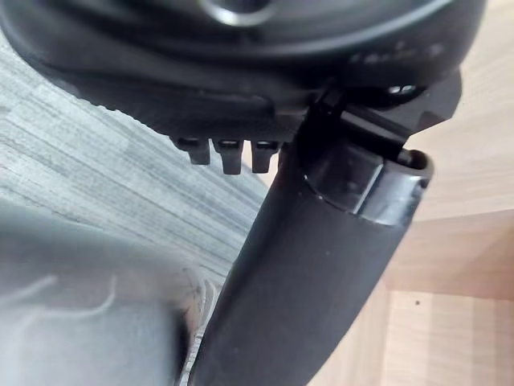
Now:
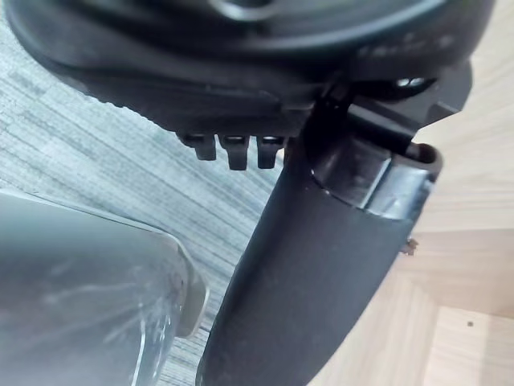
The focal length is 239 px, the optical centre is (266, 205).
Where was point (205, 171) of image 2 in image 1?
[178, 182]
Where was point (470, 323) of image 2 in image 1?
[417, 302]
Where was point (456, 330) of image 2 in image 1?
[407, 309]
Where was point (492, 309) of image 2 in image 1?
[435, 288]
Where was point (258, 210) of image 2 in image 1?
[230, 216]
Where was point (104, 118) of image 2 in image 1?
[74, 134]
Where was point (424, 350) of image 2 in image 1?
[382, 329]
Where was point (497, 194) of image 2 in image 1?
hidden
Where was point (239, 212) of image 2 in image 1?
[213, 219]
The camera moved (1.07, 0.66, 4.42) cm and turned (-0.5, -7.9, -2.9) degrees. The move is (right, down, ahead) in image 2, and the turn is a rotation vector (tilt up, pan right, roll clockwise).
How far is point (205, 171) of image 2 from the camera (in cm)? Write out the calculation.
Same point in image 1: (178, 182)
Lens distortion: small
With the camera's turn undone = (178, 182) rotated by (0.5, 7.9, 2.9) degrees = (215, 177)
Shift in x = 215 − 205 = 10 px
Pixels from centre = 215 − 266 = -51 px
Depth = (focal length × move right − pixels from centre × move ahead) ÷ shift = (239 × 1.07 − (-51) × 4.42) ÷ 10 = (255.73 − (-225.42)) ÷ 10 = 481.15 ÷ 10 = 48.1 cm
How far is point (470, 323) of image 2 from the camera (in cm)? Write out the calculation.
Same point in image 1: (417, 302)
Lens distortion: small
With the camera's turn undone = (417, 302) rotated by (0.5, 7.9, 2.9) degrees = (461, 319)
Shift in x = 461 − 470 = -9 px, too small to triangulate
Depth ≈ 56.6 cm
